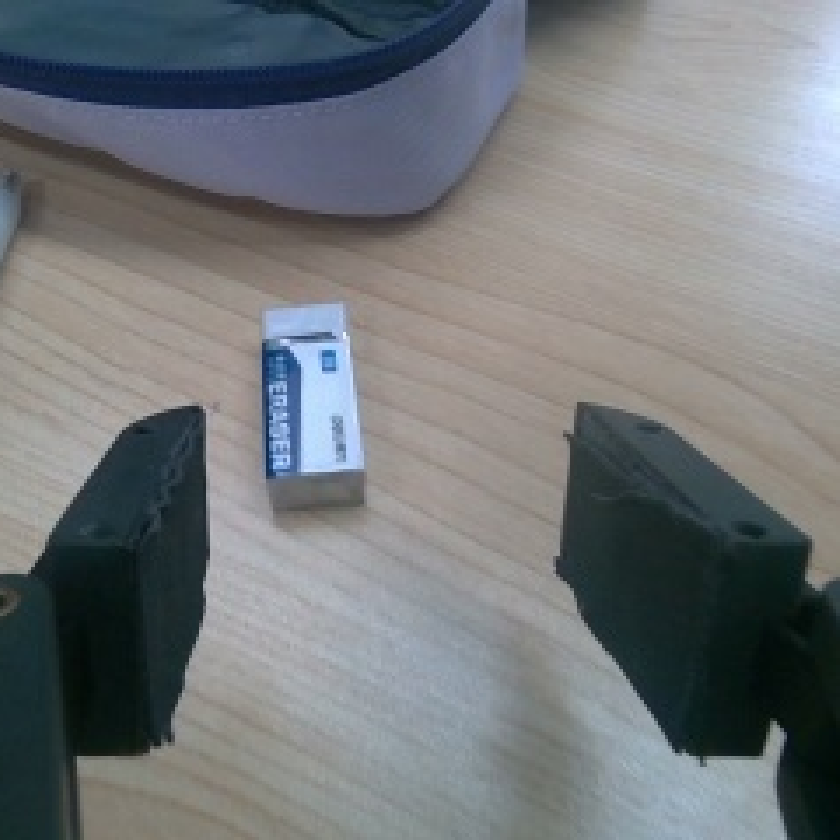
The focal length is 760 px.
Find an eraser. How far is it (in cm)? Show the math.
Pixel: (313, 421)
Opposite edges: (265, 412), (356, 402)
Size in pixels = √((356 − 265)² + (412 − 402)²) = 92 px
Real size ≈ 1.7 cm
Depth = focal length × real size ÷ size in pixels = 760 × 1.7 ÷ 92 = 14.0 cm
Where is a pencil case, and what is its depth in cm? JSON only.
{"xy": [316, 106], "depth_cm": 15.8}
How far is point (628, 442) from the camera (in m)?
0.087
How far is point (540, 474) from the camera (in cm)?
14.5
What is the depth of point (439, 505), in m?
0.142
